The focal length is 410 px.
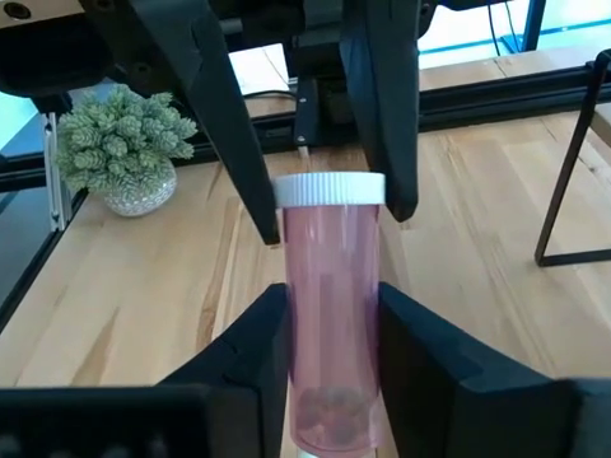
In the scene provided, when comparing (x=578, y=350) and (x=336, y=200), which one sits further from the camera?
(x=578, y=350)

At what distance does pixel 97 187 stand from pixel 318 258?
0.407 m

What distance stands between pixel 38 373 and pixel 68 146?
0.230 metres

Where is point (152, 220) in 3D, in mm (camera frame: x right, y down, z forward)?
(-186, -10, 493)

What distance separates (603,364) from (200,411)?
1.128 ft

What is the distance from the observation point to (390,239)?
1.339 ft

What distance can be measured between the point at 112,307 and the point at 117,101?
8.60 inches

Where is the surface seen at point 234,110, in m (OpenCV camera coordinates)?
(-0.017, -0.029, 0.101)

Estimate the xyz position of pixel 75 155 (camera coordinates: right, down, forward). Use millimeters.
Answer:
(-235, -75, 411)

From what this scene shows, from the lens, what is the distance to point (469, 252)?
0.382 meters

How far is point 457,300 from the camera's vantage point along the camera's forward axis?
1.138ft

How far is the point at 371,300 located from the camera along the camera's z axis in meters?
0.095

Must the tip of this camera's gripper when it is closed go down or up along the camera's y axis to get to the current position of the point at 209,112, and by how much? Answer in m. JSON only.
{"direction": "up", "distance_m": 0.047}

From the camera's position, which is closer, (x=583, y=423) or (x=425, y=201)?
(x=583, y=423)

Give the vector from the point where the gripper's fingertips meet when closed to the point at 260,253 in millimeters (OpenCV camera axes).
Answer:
(-54, 7, 314)

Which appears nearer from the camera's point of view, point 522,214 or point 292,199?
point 292,199

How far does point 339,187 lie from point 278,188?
14 mm

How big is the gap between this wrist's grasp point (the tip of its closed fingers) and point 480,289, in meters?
0.281

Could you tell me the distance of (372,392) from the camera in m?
0.096

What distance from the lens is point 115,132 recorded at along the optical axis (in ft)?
1.399

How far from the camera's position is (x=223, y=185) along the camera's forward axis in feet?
1.722

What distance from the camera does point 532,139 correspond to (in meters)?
0.487

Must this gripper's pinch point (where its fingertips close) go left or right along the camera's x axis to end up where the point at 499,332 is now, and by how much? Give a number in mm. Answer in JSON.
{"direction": "right", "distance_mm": 142}

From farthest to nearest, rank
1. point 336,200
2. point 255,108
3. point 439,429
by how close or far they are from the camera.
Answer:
point 255,108 > point 336,200 > point 439,429

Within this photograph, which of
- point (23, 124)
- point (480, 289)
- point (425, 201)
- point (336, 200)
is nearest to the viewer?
point (336, 200)

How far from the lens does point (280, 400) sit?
83 millimetres
